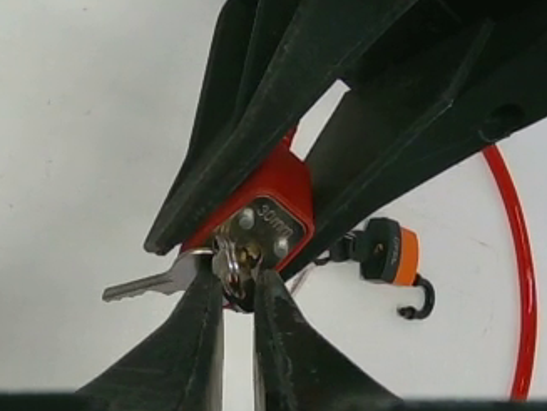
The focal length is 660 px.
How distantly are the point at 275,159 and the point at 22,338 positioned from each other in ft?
0.712

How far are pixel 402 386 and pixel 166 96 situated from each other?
10.97 inches

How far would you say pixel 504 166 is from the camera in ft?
1.963

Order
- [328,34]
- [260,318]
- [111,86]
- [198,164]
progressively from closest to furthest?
[260,318] < [328,34] < [198,164] < [111,86]

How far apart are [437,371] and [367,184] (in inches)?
16.13

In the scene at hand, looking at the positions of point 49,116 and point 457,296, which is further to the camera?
point 457,296

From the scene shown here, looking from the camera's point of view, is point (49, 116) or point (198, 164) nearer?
point (198, 164)

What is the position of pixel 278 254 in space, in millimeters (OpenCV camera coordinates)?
(1, 11, 150)

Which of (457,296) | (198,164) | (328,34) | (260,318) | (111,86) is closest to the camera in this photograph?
(260,318)

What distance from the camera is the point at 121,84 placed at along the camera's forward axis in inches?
14.53

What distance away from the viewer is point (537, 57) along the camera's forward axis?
0.135m

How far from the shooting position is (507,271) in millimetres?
603

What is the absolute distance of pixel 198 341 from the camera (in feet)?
0.325

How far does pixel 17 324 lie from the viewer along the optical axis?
317mm

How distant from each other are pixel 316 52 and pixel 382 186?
0.116 ft

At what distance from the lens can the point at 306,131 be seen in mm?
468

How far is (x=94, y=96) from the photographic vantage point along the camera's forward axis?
0.357 m

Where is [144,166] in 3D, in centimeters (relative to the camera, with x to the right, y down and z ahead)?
(-7.4, -2.3, 37.3)

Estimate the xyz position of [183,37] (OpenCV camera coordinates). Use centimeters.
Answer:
(-5.6, -10.3, 40.0)

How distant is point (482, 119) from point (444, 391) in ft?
1.392

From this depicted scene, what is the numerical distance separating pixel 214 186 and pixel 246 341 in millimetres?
269

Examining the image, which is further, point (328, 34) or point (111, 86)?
point (111, 86)

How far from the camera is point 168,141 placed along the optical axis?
38.5 centimetres
